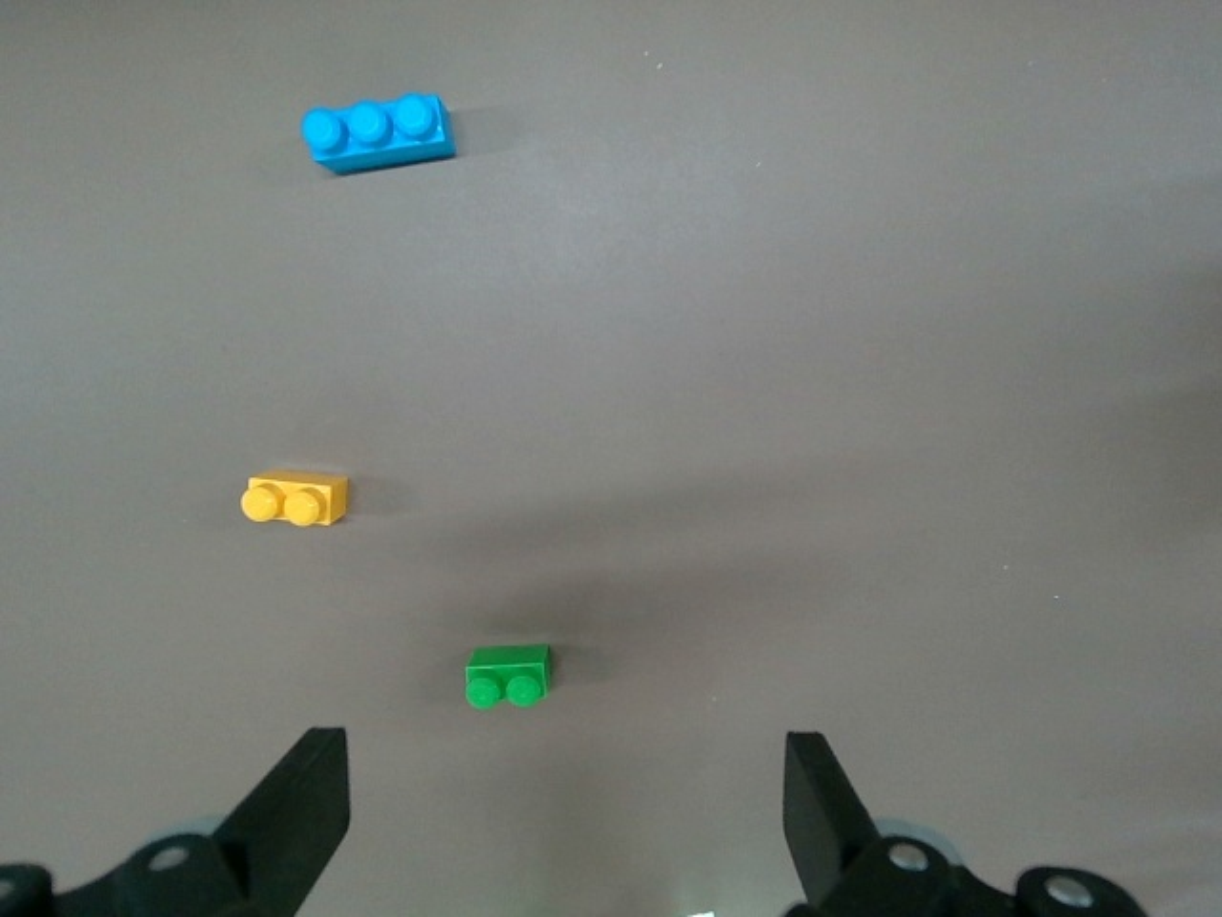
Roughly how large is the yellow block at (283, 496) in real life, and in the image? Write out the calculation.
Real span: about 7.3 cm
Endpoints: (244, 493), (346, 503)
Span in pixels = sqrt((346 - 244)^2 + (503 - 493)^2) = 102 px
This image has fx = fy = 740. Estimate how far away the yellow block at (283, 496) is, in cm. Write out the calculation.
Distance = focal length * real span / span in pixels = 740 * 7.3 / 102 = 53.0 cm
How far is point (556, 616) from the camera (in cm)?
61.7
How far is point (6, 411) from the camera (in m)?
0.581
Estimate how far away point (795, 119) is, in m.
0.547
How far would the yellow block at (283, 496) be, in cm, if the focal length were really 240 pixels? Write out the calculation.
Distance = focal length * real span / span in pixels = 240 * 7.3 / 102 = 17.2 cm
